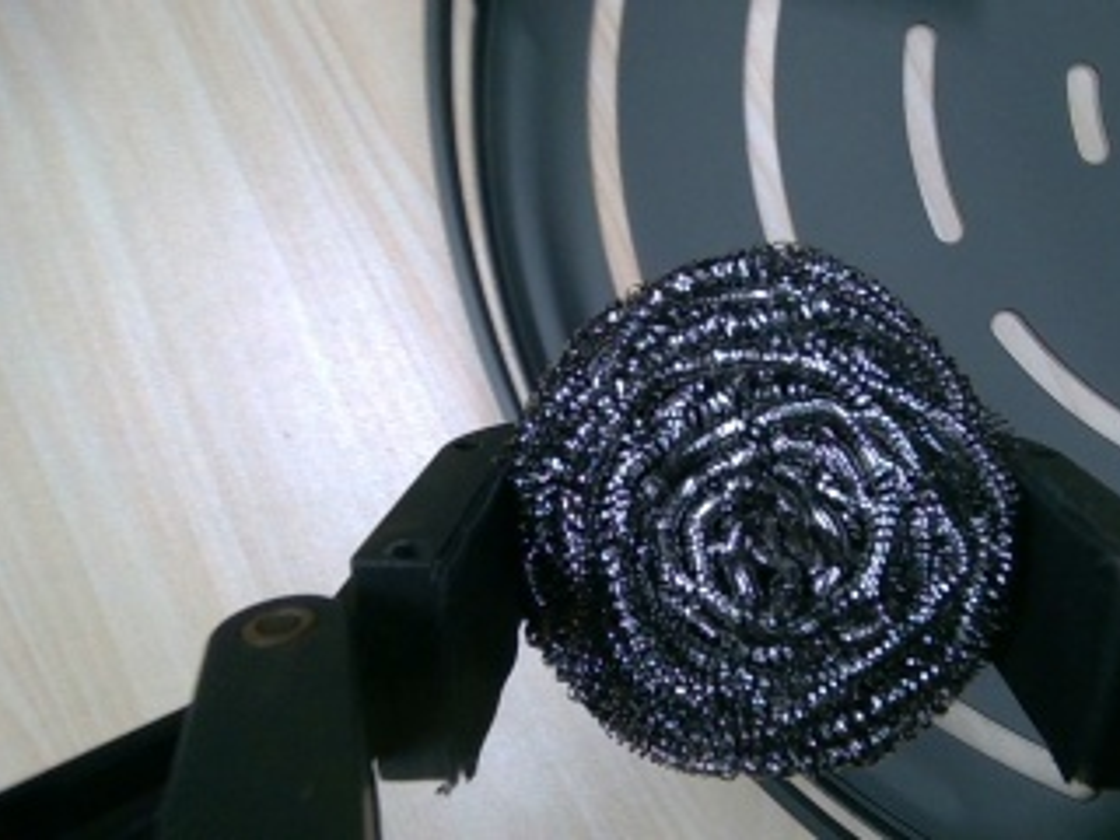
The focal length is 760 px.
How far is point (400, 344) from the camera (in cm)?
19.7
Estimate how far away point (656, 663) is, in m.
0.071
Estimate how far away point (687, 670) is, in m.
0.071
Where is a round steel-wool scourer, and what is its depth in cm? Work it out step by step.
Position in the image: (764, 481)
Opposite edges: (738, 253), (794, 771)
Span in the image = √((794 − 738)² + (771 − 253)²) = 521 px
Physical span ≈ 5.0 cm
Depth = focal length × physical span ÷ span in the image = 760 × 5.0 ÷ 521 = 7.3 cm
